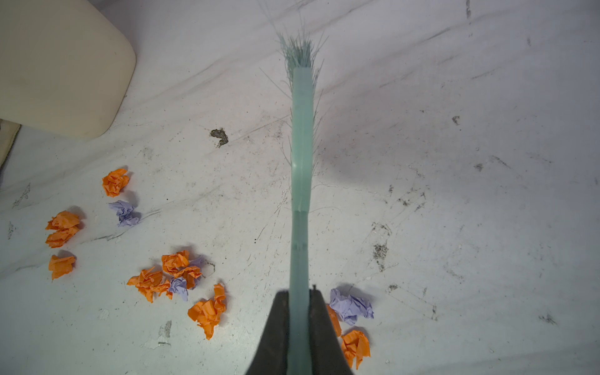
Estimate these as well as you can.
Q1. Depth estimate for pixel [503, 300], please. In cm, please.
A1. Estimated at 20.8 centimetres.

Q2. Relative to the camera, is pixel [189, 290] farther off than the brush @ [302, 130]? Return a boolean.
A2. true

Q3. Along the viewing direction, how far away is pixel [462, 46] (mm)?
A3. Close to 260 millimetres.

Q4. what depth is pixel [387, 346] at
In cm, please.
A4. Roughly 22.0 centimetres.

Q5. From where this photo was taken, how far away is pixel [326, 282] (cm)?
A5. 24.3 centimetres.

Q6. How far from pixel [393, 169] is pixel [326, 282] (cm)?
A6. 14.7 centimetres

